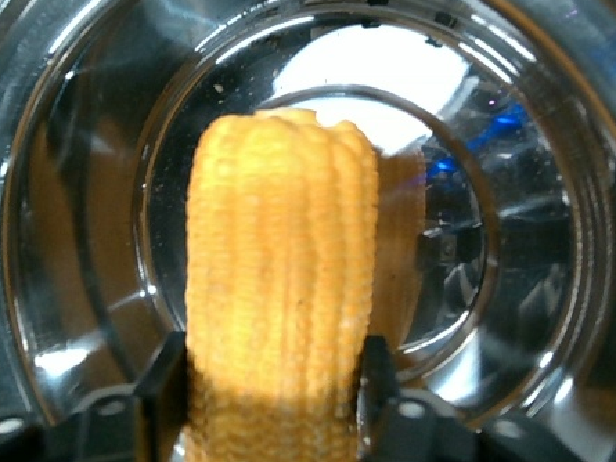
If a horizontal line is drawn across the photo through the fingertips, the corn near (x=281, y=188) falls above it.
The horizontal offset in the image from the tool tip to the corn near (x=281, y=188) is 0.3 centimetres to the right.
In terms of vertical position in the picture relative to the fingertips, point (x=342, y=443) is further down.
